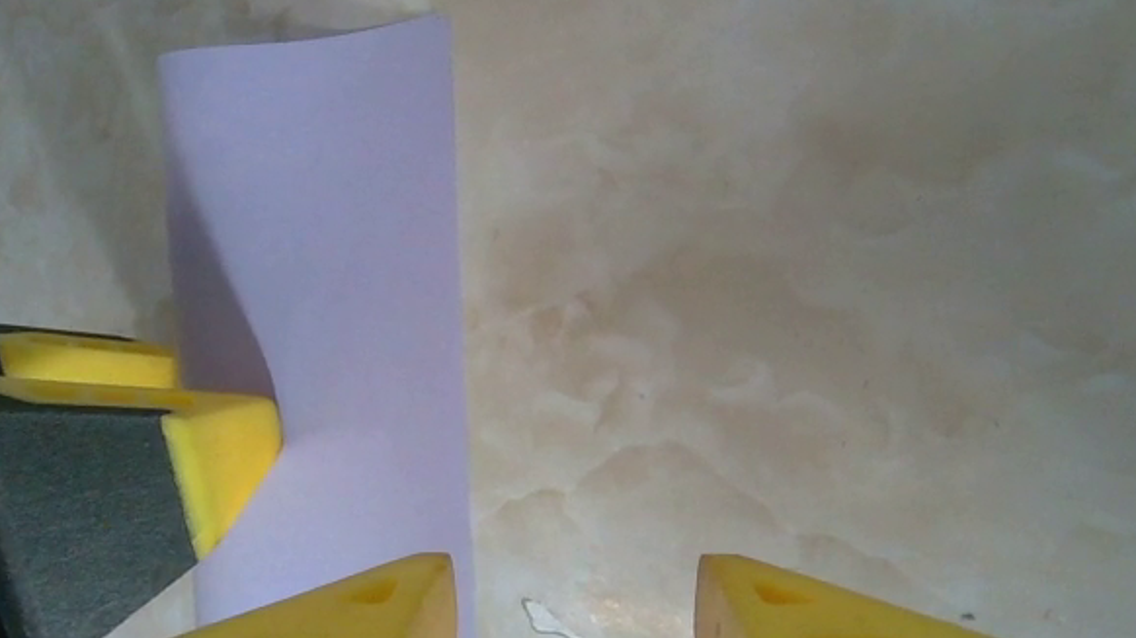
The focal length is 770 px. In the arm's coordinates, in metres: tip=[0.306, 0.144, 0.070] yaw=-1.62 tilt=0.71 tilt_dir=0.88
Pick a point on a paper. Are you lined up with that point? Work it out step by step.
Paper: pixel (313, 217)
Spot straight below the gripper: (759, 478)
Offset right in the image ~ -0.124 m
Offset up in the image ~ 0.053 m
Image right, in the arm's axes = (cos(yaw), sin(yaw)) = (cos(-1.62), sin(-1.62)) = (-0.049, -0.999)
Image up, in the arm's axes = (-sin(yaw), cos(yaw)) = (0.999, -0.049)
Move = offset right * image right + offset up * image up = -0.124 * (-0.049, -0.999) + 0.053 * (0.999, -0.049) = (0.059, 0.121) m
Target = tip + move = (0.306, 0.144) + (0.059, 0.121) = (0.365, 0.265) m
Length of the move = sqrt(0.059**2 + 0.121**2) = 0.135 m
Lined up (within 0.02 m)? 0.135 >= 0.02, so no
